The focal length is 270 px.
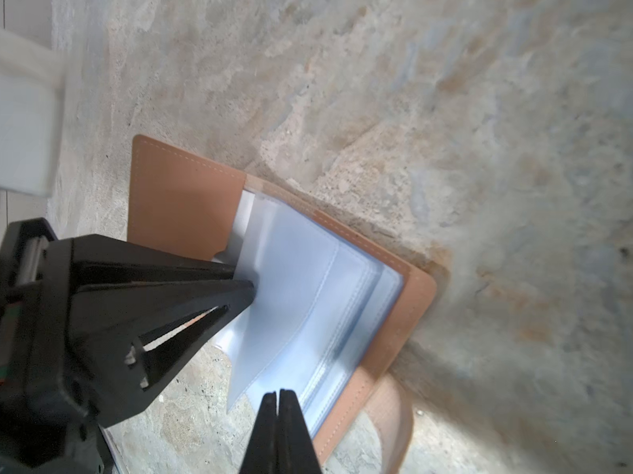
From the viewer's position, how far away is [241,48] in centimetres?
15.7

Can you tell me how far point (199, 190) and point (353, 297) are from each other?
9.3 cm

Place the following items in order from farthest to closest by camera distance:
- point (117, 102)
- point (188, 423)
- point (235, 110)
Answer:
point (117, 102) → point (188, 423) → point (235, 110)

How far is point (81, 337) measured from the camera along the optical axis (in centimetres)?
7.5

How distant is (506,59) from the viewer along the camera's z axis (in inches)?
3.79

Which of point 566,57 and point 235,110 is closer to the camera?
point 566,57

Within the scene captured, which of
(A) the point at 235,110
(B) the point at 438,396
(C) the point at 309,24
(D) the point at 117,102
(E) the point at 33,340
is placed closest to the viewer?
(E) the point at 33,340

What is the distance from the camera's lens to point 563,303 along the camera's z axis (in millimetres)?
88

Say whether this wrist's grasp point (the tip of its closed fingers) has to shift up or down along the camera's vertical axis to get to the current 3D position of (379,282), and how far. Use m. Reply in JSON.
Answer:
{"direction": "up", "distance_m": 0.039}

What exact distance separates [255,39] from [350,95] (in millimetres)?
72

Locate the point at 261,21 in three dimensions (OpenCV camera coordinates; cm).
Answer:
(-3.1, -10.8, 14.8)

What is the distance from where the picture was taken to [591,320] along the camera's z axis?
8.5 centimetres

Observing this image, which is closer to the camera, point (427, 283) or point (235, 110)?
point (427, 283)

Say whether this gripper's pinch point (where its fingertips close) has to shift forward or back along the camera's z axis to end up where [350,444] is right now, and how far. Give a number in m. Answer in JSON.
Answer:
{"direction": "forward", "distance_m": 0.031}

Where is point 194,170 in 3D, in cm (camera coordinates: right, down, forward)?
(-6.3, -3.2, 13.2)

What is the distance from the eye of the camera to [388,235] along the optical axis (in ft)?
0.373

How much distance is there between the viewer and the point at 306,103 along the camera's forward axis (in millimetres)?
134

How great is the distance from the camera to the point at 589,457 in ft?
0.277

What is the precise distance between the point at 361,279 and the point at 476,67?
0.256 ft

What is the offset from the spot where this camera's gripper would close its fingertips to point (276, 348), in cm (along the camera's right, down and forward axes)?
(-0.7, -0.1, 4.6)

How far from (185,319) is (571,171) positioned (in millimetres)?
150

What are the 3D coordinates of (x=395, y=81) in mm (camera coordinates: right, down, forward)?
(29, -56, 113)

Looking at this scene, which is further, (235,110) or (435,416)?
(235,110)

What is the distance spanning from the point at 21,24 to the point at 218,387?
0.581m

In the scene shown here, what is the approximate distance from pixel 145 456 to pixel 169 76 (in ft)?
1.062

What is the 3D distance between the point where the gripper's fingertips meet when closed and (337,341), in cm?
3.9

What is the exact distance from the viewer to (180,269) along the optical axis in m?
0.118
